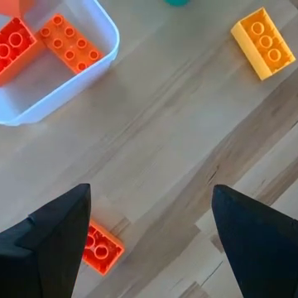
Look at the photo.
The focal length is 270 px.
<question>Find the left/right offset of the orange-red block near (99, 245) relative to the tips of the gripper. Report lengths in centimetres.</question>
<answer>4 cm left</answer>
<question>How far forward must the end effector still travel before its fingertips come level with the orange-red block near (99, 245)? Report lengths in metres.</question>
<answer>0.11 m</answer>
